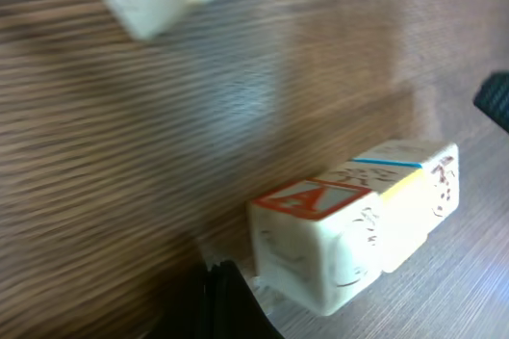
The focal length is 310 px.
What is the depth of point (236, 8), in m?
0.098
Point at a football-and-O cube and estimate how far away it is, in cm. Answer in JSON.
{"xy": [315, 218], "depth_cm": 8.8}
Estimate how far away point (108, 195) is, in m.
0.082
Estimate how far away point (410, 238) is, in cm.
11.1
